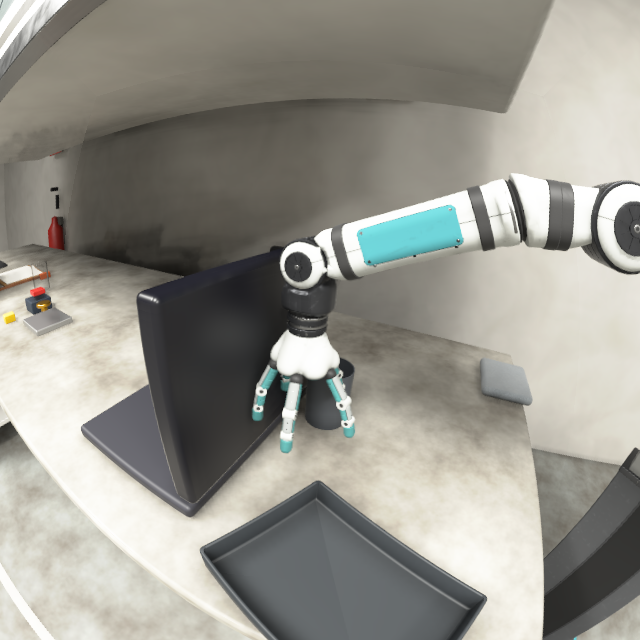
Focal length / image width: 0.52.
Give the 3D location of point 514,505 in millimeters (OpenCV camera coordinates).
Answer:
(362, 345, 473)

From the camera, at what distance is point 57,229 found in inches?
119.55

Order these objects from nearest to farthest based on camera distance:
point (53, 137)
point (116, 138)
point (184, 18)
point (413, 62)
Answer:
point (184, 18), point (413, 62), point (53, 137), point (116, 138)

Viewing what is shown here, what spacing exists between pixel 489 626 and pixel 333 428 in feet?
1.603

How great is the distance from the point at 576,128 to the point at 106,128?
2564 millimetres

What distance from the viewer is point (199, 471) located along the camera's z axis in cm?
41.7

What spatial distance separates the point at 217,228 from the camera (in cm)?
219.3

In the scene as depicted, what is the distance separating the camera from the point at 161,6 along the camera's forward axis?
0.366m

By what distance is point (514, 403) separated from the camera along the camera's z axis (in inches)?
31.06

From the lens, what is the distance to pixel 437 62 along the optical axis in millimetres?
596

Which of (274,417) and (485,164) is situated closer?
(274,417)

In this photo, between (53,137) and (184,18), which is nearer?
(184,18)

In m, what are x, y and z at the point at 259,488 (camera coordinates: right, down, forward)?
(-0.103, 0.287, 0.506)

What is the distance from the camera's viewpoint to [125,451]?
1.612 ft

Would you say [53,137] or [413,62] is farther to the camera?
[53,137]

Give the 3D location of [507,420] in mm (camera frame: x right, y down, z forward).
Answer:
(475, 255, 719)

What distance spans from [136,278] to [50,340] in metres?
0.732

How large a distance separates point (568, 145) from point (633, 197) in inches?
61.33

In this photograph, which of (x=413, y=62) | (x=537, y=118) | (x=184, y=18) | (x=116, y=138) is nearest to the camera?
(x=184, y=18)

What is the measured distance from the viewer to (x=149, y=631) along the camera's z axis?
2.231ft

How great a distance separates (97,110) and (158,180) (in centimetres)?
133.3

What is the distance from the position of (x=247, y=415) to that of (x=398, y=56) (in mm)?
859

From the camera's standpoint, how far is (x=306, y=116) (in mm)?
1691
